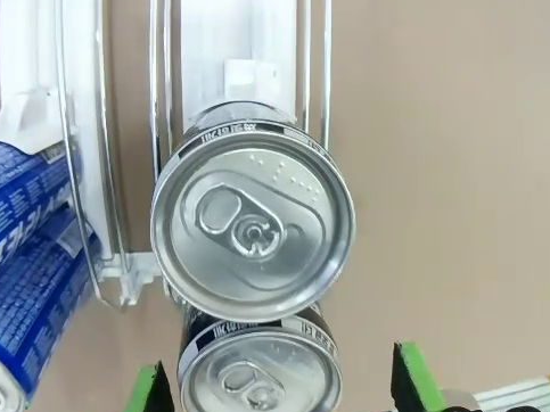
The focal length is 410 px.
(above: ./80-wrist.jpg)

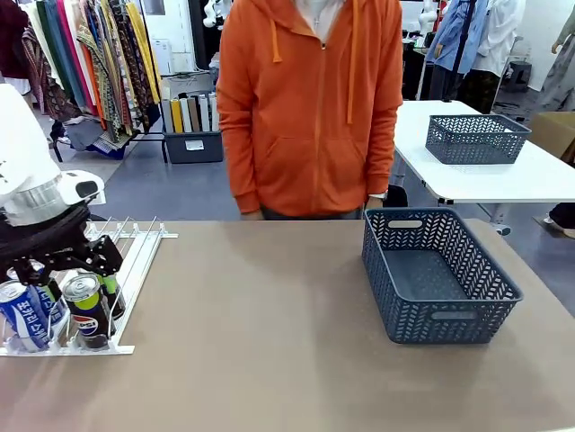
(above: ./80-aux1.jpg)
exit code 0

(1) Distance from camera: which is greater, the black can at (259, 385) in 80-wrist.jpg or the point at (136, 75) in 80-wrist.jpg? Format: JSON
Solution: {"estimate": "point at (136, 75) in 80-wrist.jpg"}
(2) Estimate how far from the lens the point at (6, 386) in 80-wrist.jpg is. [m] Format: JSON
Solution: {"estimate_m": 0.122}
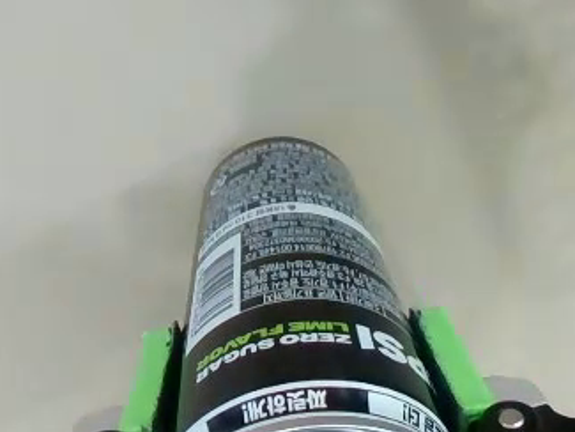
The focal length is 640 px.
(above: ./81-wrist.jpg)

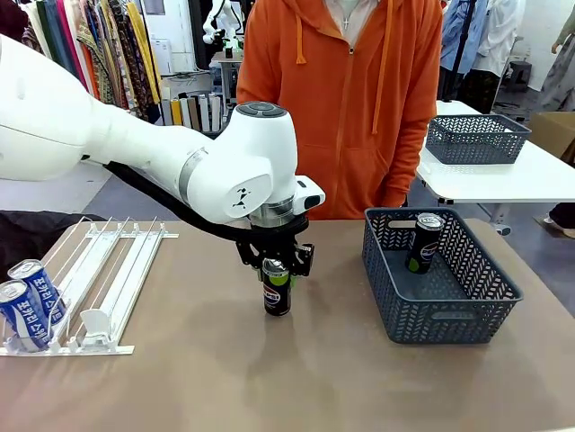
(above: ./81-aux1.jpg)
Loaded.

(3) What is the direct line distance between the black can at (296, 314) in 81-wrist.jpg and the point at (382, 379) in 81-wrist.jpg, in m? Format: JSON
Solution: {"estimate_m": 0.022}
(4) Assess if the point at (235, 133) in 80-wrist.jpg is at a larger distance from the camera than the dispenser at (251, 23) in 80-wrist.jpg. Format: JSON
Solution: {"estimate": false}
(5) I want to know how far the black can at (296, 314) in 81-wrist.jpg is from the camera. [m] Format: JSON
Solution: {"estimate_m": 0.116}
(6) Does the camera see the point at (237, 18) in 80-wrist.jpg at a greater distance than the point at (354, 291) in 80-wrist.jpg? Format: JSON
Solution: {"estimate": false}
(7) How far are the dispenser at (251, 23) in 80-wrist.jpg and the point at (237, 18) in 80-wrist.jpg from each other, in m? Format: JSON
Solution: {"estimate_m": 0.008}
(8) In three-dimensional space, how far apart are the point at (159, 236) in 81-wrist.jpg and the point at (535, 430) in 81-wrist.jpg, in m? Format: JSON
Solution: {"estimate_m": 0.176}
